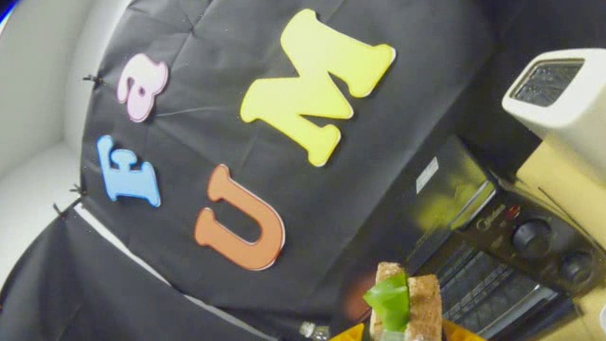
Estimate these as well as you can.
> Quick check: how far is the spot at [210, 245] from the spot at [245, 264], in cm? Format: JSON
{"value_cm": 14.8}
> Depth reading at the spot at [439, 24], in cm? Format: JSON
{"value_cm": 54.5}
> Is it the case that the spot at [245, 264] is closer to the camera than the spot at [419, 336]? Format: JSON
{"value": false}
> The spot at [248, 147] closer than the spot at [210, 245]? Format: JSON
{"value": true}
